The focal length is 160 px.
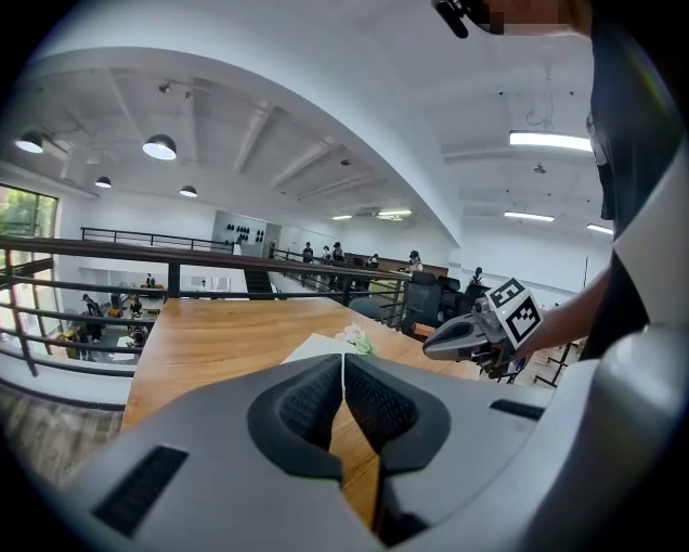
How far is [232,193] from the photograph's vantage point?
15.289ft

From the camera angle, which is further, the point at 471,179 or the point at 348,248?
the point at 348,248

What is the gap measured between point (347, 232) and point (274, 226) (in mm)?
2822

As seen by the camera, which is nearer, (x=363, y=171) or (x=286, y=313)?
(x=286, y=313)

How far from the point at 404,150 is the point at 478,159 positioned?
1935 mm

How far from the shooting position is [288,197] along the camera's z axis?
19.654ft

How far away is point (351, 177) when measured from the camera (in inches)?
181.32

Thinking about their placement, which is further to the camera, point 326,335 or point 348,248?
point 348,248

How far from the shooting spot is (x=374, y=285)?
11.580 feet

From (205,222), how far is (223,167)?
1979 mm

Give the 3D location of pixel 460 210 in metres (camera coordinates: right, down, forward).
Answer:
(3.643, -2.030, 4.283)

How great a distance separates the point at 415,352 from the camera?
0.639 m

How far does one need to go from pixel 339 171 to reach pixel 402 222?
299.6 centimetres

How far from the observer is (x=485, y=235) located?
4.288 m

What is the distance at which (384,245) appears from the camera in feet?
19.896

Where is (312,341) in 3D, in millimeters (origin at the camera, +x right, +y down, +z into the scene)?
(-94, 193, 460)

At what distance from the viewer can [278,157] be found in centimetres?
399.4

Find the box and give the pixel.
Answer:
(311, 349)
